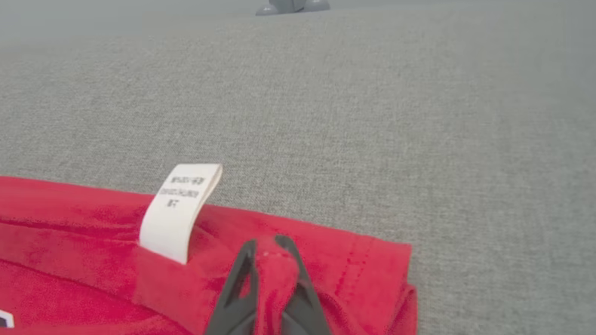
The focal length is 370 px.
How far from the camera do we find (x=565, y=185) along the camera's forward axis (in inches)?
5.68

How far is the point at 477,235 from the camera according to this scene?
0.434ft

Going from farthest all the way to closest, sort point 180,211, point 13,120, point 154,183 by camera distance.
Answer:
1. point 13,120
2. point 154,183
3. point 180,211

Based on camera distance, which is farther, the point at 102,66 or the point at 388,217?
the point at 102,66

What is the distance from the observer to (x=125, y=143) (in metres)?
0.192

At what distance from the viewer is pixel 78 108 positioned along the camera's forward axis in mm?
227

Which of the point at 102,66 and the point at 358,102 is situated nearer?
the point at 358,102

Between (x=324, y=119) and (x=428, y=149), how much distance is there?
0.051m

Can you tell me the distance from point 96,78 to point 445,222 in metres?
0.240

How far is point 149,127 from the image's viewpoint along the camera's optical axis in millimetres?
201

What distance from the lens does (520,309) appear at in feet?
0.371

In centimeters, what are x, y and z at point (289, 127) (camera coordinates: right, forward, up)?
(-0.5, 18.5, 1.9)

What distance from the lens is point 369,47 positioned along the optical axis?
23.6 cm

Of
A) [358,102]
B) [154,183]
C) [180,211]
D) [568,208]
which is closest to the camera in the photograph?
[180,211]

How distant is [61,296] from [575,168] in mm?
202

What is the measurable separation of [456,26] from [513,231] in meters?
0.155

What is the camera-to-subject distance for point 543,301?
0.375ft

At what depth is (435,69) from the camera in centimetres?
20.8

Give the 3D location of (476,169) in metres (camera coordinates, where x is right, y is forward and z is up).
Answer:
(0.070, 0.154, -0.001)

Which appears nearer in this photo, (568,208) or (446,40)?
(568,208)

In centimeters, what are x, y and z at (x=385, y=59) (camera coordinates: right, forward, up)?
(4.8, 22.2, 6.0)

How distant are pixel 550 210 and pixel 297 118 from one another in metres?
0.111

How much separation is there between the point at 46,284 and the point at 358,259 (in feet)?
0.399
